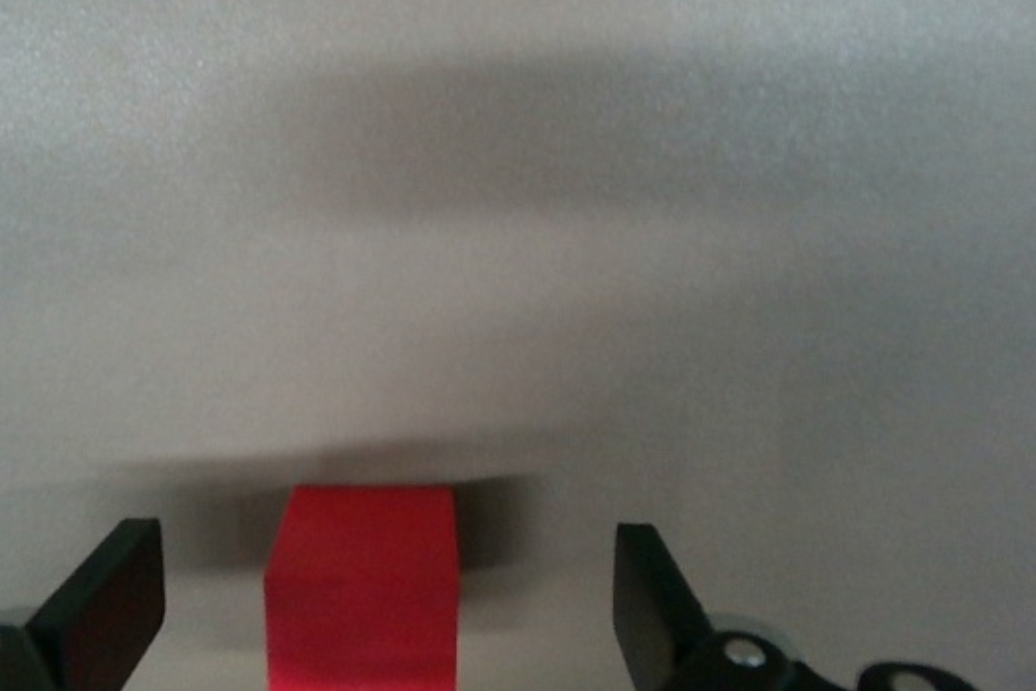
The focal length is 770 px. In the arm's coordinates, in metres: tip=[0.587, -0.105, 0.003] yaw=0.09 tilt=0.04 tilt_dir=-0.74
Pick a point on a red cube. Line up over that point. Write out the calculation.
Red cube: pixel (364, 564)
Spot straight below the gripper: (390, 571)
Gap right in the picture ≈ -0.004 m
Gap up in the picture ≈ 0.013 m
Picture right, in the arm's axes = (cos(yaw), sin(yaw)) = (cos(0.09), sin(0.09)) = (0.996, 0.090)
Picture up, in the arm's axes = (-sin(yaw), cos(yaw)) = (-0.090, 0.996)
Move = gap right · picture right + gap up · picture up = -0.004 · (0.996, 0.090) + 0.013 · (-0.090, 0.996) = (-0.005, 0.013) m
Goal = tip + move = (0.587, -0.105) + (-0.005, 0.013) = (0.582, -0.092) m
Length of the move = √((-0.005)² + 0.013²) = 0.014 m
Lined up already (within 0.02 m)? 0.014 < 0.02, so yes
